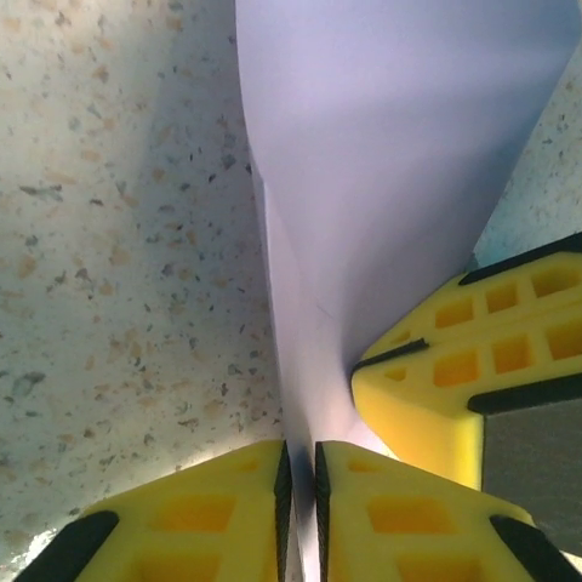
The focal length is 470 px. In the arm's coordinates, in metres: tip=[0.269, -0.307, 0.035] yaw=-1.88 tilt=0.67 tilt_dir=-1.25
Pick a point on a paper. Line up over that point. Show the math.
Paper: at (392, 112)
Spot straight below the gripper: (291, 455)
Offset right in the picture ~ 0.037 m
Offset up in the picture ~ 0.077 m
Picture right, in the arm's axes = (cos(yaw), sin(yaw)) = (cos(-1.88), sin(-1.88)) = (-0.304, -0.953)
Picture up, in the arm's axes = (-sin(yaw), cos(yaw)) = (0.953, -0.304)
Move = offset right * picture right + offset up * picture up = 0.037 * (-0.304, -0.953) + 0.077 * (0.953, -0.304) = (0.062, -0.059) m
Goal = tip + move = (0.269, -0.307) + (0.062, -0.059) = (0.331, -0.366) m
Distance to move = sqrt(0.062**2 + (-0.059)**2) = 0.086 m
Lined up to begin with (within 0.02 m)? 0.086 >= 0.02, so no
